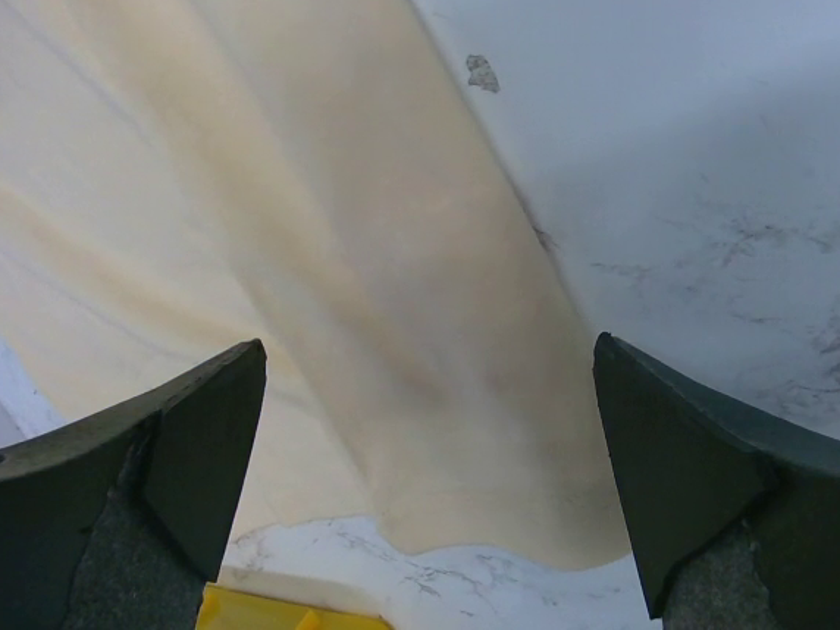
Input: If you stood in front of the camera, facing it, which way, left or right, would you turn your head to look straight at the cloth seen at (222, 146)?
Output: right
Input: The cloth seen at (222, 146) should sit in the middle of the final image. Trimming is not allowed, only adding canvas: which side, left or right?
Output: left
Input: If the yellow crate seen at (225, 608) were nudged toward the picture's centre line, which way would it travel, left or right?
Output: right
